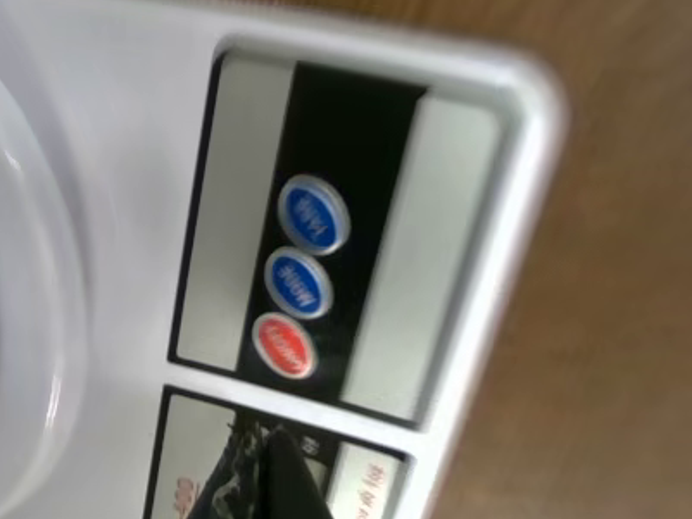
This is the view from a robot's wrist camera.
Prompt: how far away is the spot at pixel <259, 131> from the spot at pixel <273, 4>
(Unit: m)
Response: 0.034

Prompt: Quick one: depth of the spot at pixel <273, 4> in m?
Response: 0.120

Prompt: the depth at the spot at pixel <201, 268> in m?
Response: 0.115

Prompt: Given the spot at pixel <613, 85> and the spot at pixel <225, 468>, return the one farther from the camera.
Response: spot at pixel <613, 85>

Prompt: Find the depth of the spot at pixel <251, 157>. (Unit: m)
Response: 0.108

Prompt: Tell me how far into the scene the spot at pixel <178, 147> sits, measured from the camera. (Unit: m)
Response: 0.109

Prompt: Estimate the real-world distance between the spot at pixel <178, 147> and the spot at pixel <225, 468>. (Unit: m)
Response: 0.063

